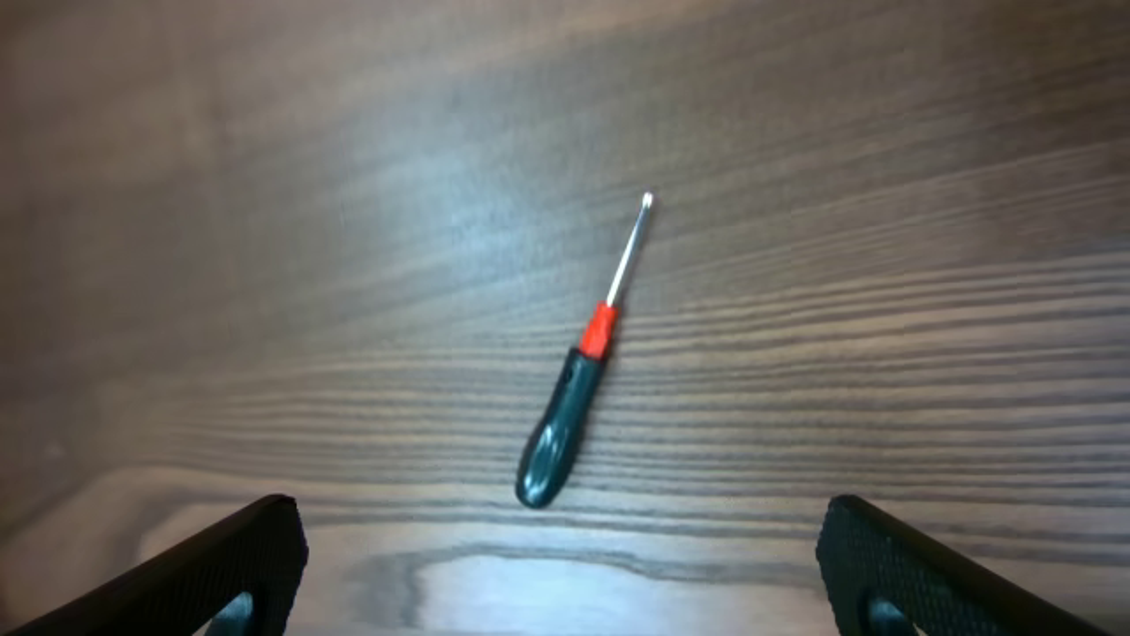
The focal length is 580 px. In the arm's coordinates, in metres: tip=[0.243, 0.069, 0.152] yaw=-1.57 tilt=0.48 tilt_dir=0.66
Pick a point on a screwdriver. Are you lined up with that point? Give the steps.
Screwdriver: pixel (555, 440)
Spot straight below the gripper: (677, 368)
Offset right in the picture ≈ -0.050 m
Offset up in the picture ≈ -0.032 m
Picture right, in the arm's axes = (cos(yaw), sin(yaw)) = (cos(-1.57), sin(-1.57)) = (0.001, -1.000)
Picture up, in the arm's axes = (-sin(yaw), cos(yaw)) = (1.000, 0.001)
Move = offset right × picture right + offset up × picture up = -0.050 × (0.001, -1.000) + (-0.032) × (1.000, 0.001) = (-0.032, 0.050) m
Target = tip + move = (0.243, 0.069) + (-0.032, 0.050) = (0.211, 0.119) m
Distance to move = √((-0.032)² + 0.050²) = 0.059 m
Lined up (within 0.02 m)? 0.059 ≥ 0.02, so no
